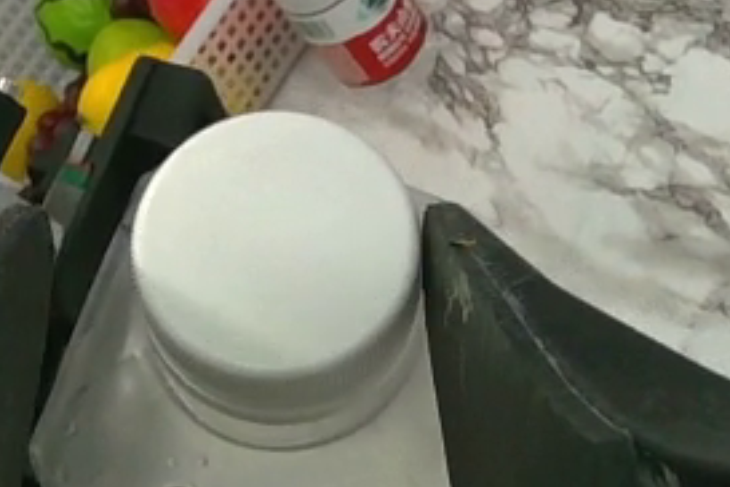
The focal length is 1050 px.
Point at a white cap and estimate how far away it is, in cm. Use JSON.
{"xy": [274, 231], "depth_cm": 13.8}
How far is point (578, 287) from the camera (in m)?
0.48
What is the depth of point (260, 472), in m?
0.16
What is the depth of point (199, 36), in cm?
57.2
